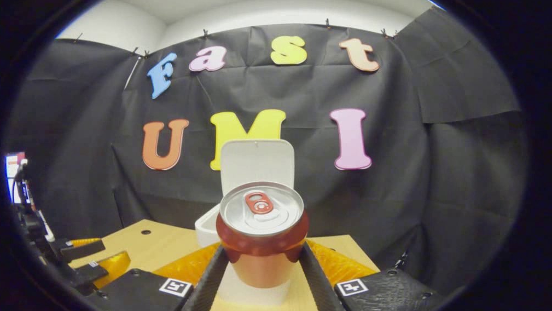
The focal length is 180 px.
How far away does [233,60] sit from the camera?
0.817m

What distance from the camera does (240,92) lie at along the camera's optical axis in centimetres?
79.9

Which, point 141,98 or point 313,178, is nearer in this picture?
point 313,178

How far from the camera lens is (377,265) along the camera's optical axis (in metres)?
0.652

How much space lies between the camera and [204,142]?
0.793m

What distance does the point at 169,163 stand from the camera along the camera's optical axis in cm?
78.3

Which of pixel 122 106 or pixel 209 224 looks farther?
pixel 122 106

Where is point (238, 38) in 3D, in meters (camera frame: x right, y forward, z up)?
(-0.210, 0.816, 0.817)

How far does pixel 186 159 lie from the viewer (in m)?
0.788

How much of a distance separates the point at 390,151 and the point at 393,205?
11.27 inches

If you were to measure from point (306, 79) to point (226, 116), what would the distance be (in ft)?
1.431

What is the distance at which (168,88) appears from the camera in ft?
2.685

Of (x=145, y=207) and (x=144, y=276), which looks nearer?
(x=144, y=276)

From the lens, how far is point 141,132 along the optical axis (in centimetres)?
79.7

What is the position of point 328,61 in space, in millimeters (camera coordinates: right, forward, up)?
(275, 748, 547)

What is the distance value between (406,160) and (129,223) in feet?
5.449

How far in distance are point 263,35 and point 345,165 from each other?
0.923 metres
